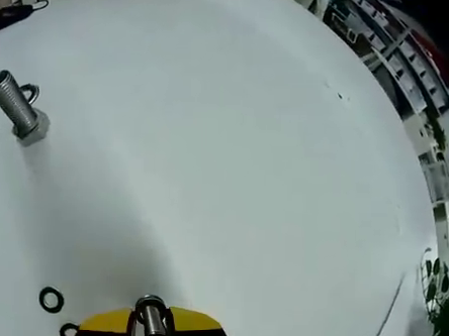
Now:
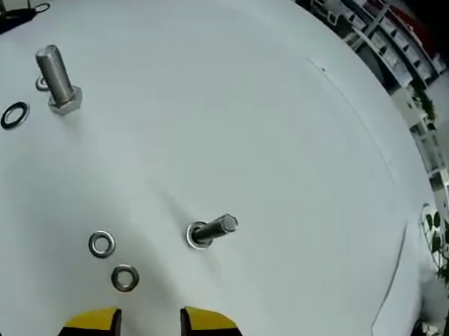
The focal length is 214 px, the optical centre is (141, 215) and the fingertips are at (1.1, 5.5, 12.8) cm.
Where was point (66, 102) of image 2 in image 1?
[28, 133]
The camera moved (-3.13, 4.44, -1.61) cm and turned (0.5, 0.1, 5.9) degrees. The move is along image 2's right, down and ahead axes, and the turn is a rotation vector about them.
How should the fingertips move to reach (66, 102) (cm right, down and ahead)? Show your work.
In image 1: (28, 133)
Lens distortion: too large to triangulate
Estimated depth ≈ 16.5 cm
Right of the camera ≈ -6.8 cm
Down from the camera ≈ -10.3 cm
Offset = (right, down, depth) - fingertips = (-6.8, -10.3, 16.5) - (1.1, 5.5, 12.8) = (-7.9, -15.8, 3.7) cm
Would closing now pinch that exact spot? no
